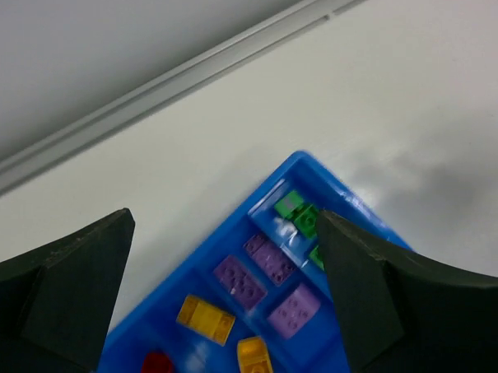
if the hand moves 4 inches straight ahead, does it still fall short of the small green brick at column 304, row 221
yes
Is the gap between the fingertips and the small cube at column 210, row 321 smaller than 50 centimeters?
yes
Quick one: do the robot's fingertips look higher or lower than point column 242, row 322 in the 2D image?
higher
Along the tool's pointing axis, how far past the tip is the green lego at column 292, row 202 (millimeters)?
roughly 143 millimeters
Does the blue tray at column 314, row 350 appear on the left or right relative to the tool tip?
right
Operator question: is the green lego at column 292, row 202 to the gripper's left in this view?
no
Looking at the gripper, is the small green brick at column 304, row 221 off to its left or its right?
right
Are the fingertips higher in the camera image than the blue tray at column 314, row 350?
yes
